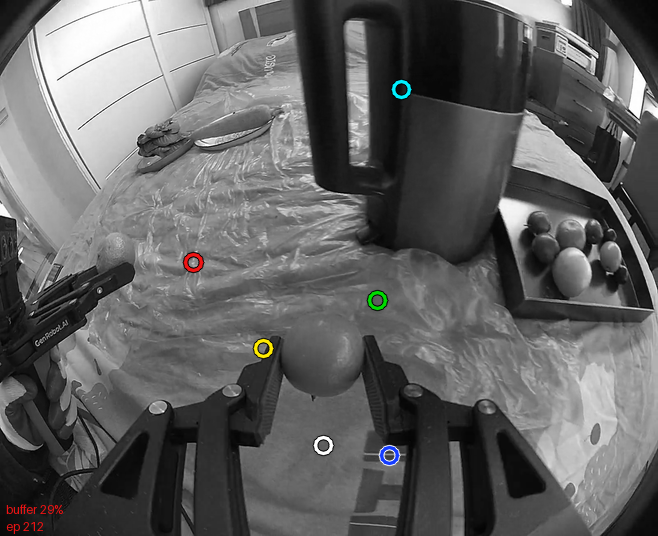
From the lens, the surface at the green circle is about 0.20 m away.
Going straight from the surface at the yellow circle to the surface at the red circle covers 0.14 m.
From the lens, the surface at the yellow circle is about 0.20 m away.
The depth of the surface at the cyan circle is 0.12 m.
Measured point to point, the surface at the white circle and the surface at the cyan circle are 0.24 m apart.
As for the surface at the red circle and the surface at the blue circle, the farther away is the surface at the red circle.
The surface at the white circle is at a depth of 0.15 m.
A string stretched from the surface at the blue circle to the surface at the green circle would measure 0.12 m.
